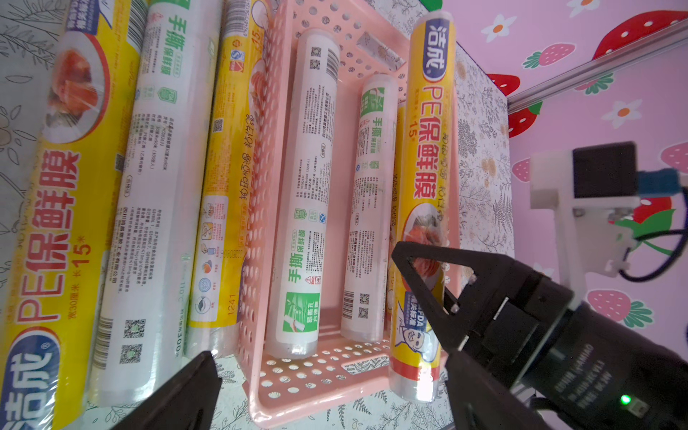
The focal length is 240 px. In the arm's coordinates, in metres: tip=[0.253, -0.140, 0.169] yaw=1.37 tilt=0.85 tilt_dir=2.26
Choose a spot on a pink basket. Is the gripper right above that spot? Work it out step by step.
Pink basket: at (290, 388)
Spot straight below the gripper: (266, 319)
Error right in the picture ~ 0.026 m
Error up in the picture ~ -0.054 m
Picture right, in the arm's axes = (cos(yaw), sin(yaw)) = (cos(1.37), sin(1.37)) = (0.199, 0.980)
Picture up, in the arm's axes = (-sin(yaw), cos(yaw)) = (-0.980, 0.199)
Move = error right * picture right + error up * picture up = 0.026 * (0.199, 0.980) + (-0.054) * (-0.980, 0.199) = (0.058, 0.015) m
Target = tip + move = (0.253, -0.140) + (0.058, 0.015) = (0.311, -0.125) m
Length of the move = sqrt(0.058**2 + 0.015**2) = 0.060 m
Lined up (within 0.02 m)? 0.060 >= 0.02, so no
